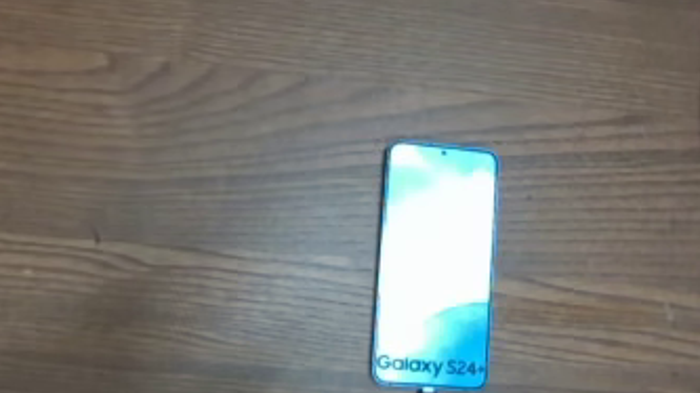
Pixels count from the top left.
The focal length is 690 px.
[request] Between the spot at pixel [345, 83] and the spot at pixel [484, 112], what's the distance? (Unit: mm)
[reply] roughly 97 mm
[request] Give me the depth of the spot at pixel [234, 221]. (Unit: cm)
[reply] The depth is 43.8 cm.
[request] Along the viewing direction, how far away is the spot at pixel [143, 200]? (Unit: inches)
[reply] Around 17.0 in.
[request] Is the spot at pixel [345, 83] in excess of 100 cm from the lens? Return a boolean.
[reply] False
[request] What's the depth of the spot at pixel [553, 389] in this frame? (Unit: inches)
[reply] It's 17.8 in away.
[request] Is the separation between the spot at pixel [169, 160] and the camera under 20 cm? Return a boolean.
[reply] False
